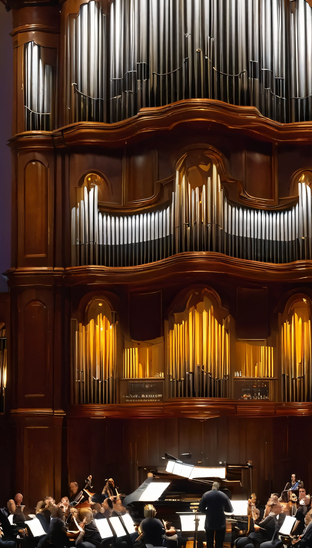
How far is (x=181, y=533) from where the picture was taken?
15.7m

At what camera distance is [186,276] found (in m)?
18.7

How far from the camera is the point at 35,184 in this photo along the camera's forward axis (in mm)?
20170

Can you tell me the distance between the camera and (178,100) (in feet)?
62.2

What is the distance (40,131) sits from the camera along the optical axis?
65.9 feet

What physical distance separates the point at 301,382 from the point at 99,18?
281 inches

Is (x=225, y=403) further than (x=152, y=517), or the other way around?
(x=225, y=403)

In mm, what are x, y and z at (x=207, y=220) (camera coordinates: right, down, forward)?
(819, -859, 18655)

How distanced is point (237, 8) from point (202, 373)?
6054 millimetres

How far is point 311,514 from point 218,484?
204 centimetres

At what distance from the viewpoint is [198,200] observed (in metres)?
18.8

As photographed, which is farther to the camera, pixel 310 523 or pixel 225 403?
pixel 225 403

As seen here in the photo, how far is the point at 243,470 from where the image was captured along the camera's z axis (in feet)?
62.0

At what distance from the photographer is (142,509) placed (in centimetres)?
1774

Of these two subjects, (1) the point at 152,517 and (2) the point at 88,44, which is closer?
(1) the point at 152,517

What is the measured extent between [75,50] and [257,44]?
3.18m

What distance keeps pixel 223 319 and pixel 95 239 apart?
256 centimetres

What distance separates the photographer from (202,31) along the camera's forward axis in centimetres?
1896

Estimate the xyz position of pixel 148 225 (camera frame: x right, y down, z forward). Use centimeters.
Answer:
(-13, -81, 1929)

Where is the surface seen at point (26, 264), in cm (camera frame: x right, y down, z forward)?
(-220, -17, 1999)

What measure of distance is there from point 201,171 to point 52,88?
340cm
